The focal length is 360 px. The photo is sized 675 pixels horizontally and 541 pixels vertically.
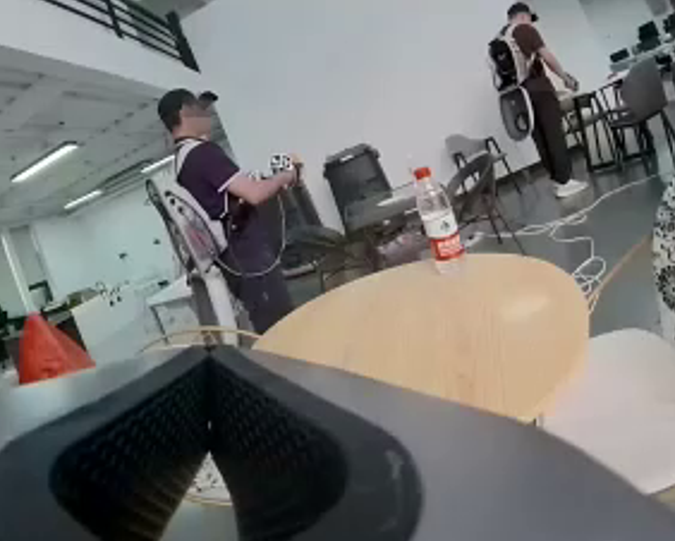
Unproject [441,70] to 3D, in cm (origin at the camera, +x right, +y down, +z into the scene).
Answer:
(120.6, -199.3, 354.6)

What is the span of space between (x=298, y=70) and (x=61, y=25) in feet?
8.441

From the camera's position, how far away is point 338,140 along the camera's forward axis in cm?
376.6

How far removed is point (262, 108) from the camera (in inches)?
149.88

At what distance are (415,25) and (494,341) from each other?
13.146ft

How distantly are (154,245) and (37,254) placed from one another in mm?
2051

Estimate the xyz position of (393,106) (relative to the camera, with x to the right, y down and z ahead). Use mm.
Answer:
(659, -1652, 3631)

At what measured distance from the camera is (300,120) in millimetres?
3775

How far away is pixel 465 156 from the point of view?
12.011 feet

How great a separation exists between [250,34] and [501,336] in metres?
4.323

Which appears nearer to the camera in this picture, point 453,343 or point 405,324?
point 453,343

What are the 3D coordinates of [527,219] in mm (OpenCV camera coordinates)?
(1539, -346, 2961)

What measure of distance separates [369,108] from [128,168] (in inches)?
150.68

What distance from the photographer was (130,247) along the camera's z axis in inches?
198.90

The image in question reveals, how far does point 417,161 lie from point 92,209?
491.9cm

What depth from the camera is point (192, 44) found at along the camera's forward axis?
12.183 ft

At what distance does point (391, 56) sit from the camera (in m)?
3.518

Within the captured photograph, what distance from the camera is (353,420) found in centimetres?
8.1

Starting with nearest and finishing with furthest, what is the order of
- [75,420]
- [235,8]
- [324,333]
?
1. [75,420]
2. [324,333]
3. [235,8]

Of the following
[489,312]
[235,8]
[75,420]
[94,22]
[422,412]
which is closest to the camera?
[75,420]

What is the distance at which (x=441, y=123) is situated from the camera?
11.999 ft

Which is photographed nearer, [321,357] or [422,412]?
[422,412]

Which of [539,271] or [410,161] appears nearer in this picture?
[539,271]
